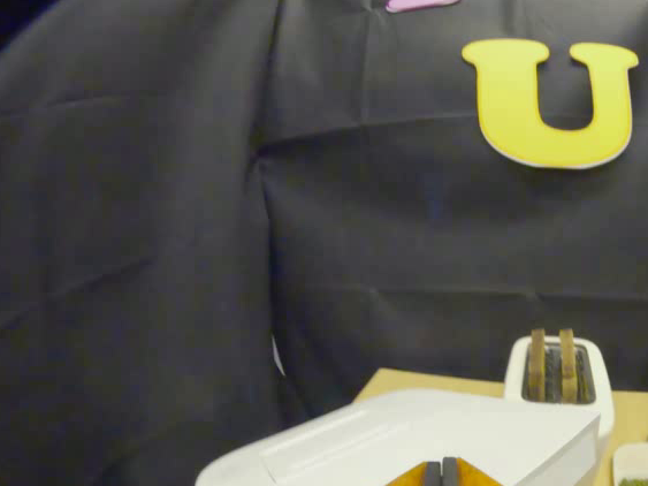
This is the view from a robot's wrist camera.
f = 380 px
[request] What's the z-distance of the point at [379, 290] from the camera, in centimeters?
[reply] 81.4
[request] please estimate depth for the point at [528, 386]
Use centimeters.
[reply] 38.1
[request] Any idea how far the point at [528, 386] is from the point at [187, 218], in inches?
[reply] 29.1
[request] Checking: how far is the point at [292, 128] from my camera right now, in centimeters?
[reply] 87.8
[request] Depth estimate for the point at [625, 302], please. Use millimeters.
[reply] 527
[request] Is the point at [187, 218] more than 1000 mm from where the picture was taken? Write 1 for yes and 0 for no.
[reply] 0
